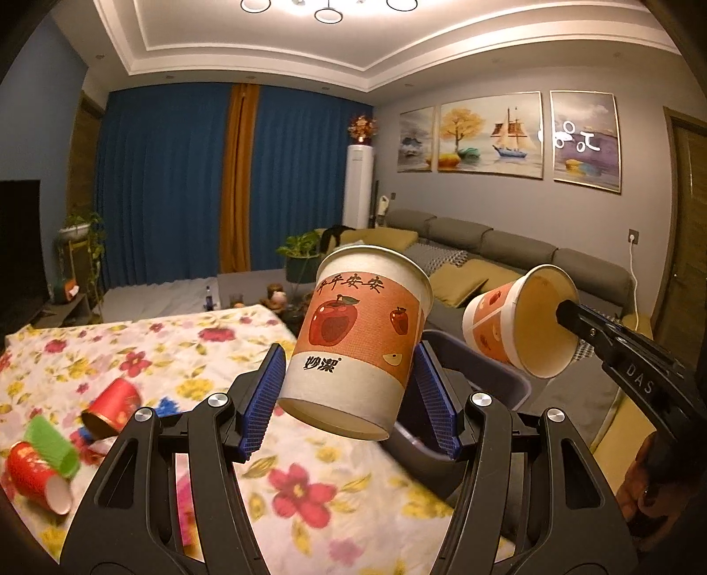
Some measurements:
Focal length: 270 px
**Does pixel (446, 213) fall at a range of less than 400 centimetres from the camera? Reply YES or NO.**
YES.

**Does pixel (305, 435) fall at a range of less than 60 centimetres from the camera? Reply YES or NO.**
YES.

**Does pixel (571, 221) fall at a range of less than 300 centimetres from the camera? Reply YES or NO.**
YES.

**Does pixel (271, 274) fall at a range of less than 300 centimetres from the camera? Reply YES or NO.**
YES.

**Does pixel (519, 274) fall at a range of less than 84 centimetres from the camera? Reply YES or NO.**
NO.

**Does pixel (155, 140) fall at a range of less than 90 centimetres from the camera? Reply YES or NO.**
NO.

